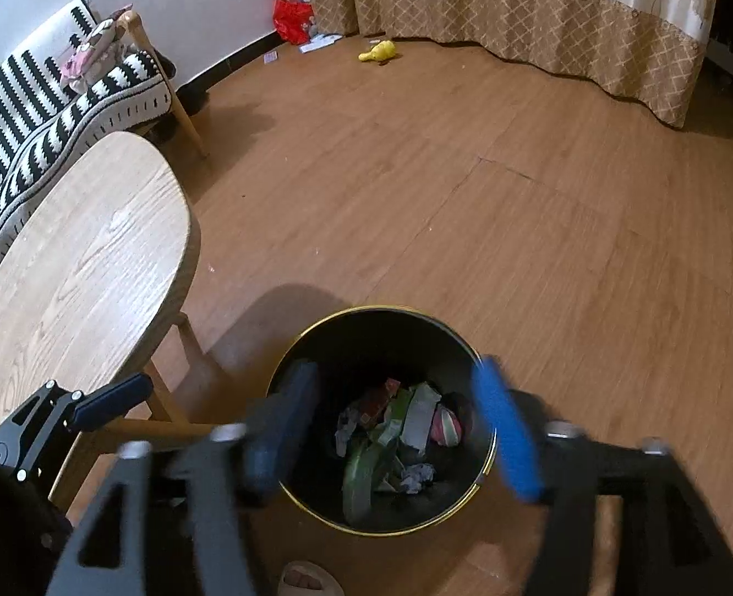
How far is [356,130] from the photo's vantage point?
0.950m

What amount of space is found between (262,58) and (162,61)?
3.230 feet

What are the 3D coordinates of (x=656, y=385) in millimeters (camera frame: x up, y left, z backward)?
(-177, -543, -448)

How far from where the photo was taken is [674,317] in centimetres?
49.2

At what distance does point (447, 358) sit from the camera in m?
0.381

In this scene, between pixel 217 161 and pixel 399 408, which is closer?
pixel 399 408

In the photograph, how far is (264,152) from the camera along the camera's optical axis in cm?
99.4

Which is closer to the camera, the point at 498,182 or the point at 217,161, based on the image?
the point at 498,182

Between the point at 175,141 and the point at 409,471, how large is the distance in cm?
153.5

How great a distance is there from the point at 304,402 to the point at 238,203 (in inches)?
36.19

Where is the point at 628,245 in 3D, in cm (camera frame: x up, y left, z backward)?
(11.4, -59.3, -59.4)

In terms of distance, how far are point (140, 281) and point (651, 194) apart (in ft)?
3.476

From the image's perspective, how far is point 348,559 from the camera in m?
0.446

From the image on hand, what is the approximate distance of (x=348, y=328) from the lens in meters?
0.390

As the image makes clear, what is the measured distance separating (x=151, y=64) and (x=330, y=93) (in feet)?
2.255

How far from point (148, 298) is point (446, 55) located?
4.832ft

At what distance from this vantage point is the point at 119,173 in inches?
11.71

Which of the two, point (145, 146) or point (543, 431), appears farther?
point (145, 146)

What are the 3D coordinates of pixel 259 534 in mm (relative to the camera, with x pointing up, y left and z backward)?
(-435, 208, -491)

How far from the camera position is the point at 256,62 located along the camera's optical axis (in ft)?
4.958

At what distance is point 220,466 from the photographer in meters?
0.068

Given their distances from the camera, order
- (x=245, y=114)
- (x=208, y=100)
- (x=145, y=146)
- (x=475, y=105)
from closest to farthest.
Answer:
(x=145, y=146)
(x=475, y=105)
(x=245, y=114)
(x=208, y=100)

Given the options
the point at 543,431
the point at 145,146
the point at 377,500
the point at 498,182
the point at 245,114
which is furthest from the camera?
the point at 245,114
